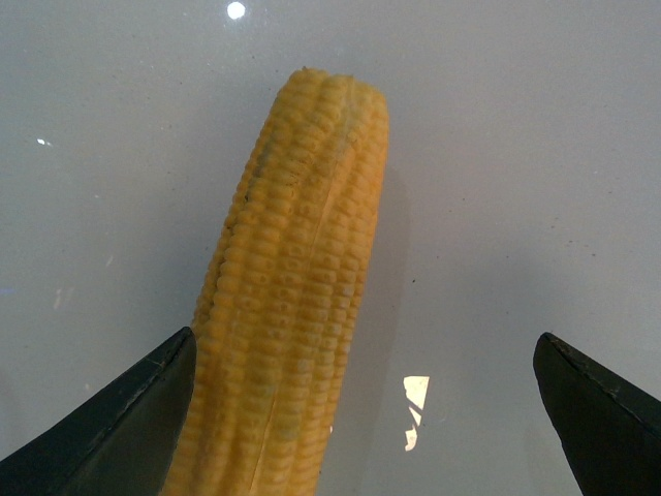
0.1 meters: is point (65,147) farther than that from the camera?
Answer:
yes
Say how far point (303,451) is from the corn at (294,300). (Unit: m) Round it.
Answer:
roughly 0.04 meters
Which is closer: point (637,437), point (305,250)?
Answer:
point (637,437)
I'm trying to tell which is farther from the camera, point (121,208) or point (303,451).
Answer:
point (121,208)
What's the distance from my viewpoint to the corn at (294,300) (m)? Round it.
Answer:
roughly 0.11 meters
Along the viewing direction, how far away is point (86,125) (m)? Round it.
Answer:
roughly 0.17 meters
